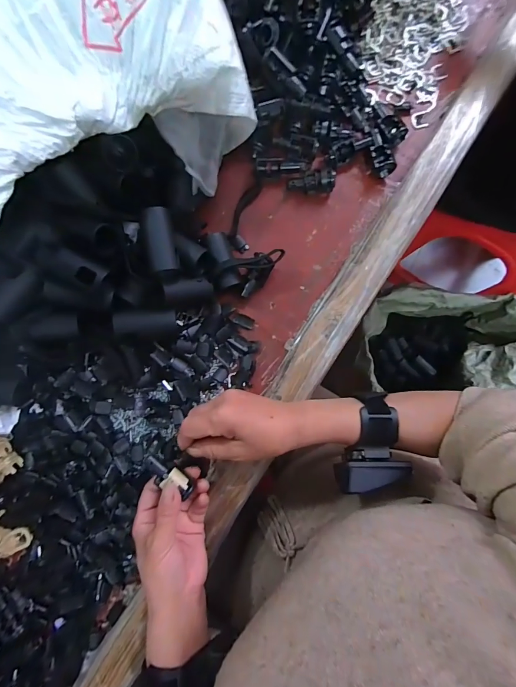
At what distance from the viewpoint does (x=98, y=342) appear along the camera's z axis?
0.346 m

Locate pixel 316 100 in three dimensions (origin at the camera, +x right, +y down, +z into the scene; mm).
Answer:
(64, -268, 367)

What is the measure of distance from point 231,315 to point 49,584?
0.345m

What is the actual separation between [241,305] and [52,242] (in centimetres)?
19.4

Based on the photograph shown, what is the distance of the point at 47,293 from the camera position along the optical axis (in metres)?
0.317

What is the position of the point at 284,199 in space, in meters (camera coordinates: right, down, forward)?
(0.032, -0.175, 0.403)

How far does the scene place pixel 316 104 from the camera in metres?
0.368

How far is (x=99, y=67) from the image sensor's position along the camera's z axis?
0.265 meters

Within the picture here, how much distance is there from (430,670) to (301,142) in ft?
1.500

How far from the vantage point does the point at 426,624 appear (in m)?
0.176

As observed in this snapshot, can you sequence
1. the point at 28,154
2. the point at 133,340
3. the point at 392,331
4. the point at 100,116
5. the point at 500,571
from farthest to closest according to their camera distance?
the point at 392,331, the point at 133,340, the point at 100,116, the point at 28,154, the point at 500,571

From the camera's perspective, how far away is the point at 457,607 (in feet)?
0.570

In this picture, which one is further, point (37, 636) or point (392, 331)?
point (392, 331)

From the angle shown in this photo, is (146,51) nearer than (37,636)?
Yes

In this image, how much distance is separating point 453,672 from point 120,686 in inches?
14.14

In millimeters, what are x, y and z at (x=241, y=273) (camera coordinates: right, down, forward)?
(-19, -80, 380)

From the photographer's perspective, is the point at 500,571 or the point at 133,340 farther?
the point at 133,340

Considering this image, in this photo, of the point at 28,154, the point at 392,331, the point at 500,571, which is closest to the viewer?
the point at 500,571

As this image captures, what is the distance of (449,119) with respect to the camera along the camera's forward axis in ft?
1.291

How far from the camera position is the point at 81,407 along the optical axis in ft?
1.187

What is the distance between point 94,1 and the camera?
250 mm

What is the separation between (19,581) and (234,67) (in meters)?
0.554
